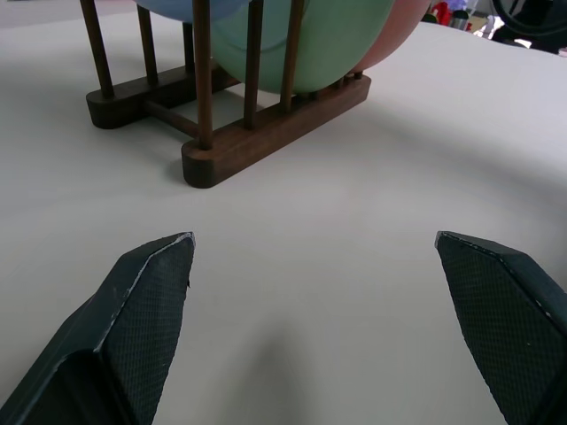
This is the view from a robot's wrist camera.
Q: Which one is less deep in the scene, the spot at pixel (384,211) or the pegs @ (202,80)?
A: The pegs @ (202,80)
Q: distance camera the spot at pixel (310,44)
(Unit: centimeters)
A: 22.7 cm
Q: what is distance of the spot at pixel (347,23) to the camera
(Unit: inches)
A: 8.3 in
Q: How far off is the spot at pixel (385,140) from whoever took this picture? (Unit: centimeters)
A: 28.4 cm
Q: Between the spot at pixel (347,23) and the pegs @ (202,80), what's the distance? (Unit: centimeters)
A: 9.8 cm
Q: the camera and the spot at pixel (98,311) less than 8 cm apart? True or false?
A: True
